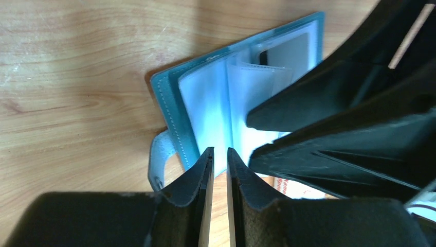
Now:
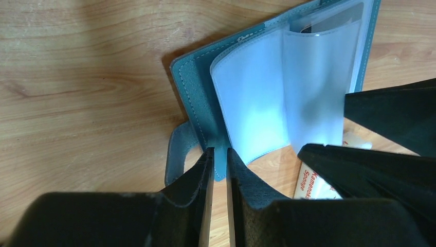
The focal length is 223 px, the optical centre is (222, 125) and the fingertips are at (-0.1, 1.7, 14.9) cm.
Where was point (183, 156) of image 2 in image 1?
[163, 164]
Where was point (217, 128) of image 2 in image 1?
[190, 138]
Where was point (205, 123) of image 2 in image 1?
[181, 132]
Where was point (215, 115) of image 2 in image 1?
[187, 126]
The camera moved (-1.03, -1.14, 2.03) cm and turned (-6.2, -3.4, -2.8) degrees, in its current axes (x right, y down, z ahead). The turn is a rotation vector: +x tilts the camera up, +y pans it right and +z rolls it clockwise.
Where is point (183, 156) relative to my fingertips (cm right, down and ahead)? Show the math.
In image 1: (163, 164)
Lens distortion: small
With the camera's turn undone = (163, 164) rotated by (6.2, 3.4, 2.8) degrees = (176, 137)
Disparity in y = 137 - 156 = -19 px
Pixels from centre = 137 - 125 = 12 px
Depth = (focal length * move down - pixels from centre * move ahead) / disparity = (223 * (-1.14) - 12 * 2.03) / (-19) = (-254.22 - 24.36) / (-19) = -278.58 / (-19) = 14.7 cm
Right of the camera = (x - centre x) * depth / focal length = (183 - 222) * 14.7 / 223 = -2.6 cm
Down from the camera = (y - centre y) * depth / focal length = (156 - 125) * 14.7 / 223 = 2.0 cm
From the fingertips = (right, down, depth) - fingertips = (-2.6, 2.0, 14.7) - (-0.1, 1.7, 14.9) = (-2.5, 0.3, -0.2) cm
If I closed now, would that point be between the fingertips? maybe
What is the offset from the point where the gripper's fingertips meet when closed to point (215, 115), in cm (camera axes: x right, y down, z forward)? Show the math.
In image 1: (187, 126)
Lens distortion: small
With the camera's turn undone = (187, 126) rotated by (6.2, 3.4, 2.8) degrees = (201, 100)
Disparity in y = 100 - 115 = -15 px
Pixels from centre = 100 - 125 = -25 px
Depth = (focal length * move down - pixels from centre * move ahead) / disparity = (223 * (-1.14) - (-25) * 2.03) / (-15) = (-254.22 - (-50.75)) / (-15) = -203.47 / (-15) = 13.6 cm
Right of the camera = (x - centre x) * depth / focal length = (215 - 222) * 13.6 / 223 = -0.4 cm
Down from the camera = (y - centre y) * depth / focal length = (115 - 125) * 13.6 / 223 = -0.6 cm
From the fingertips = (right, down, depth) - fingertips = (-0.4, -0.6, 13.6) - (-0.1, 1.7, 14.9) = (-0.3, -2.3, -1.3) cm
If I closed now, would that point be between the fingertips? no
